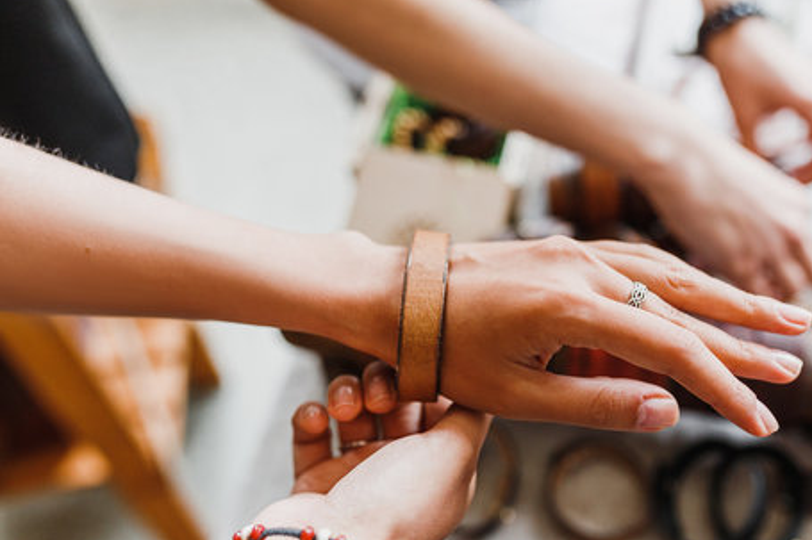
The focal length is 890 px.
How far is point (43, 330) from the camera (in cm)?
49.0
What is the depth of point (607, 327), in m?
0.335
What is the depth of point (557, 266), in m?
0.351
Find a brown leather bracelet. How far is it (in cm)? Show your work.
Pixel: (422, 318)
Opposite edges: (416, 400), (429, 232)
Apparent size = sqrt((429 - 416)^2 + (400 - 232)^2) = 169 px
True size ≈ 6.6 cm
Distance = focal length * true size / apparent size = 890 * 6.6 / 169 = 34.8 cm
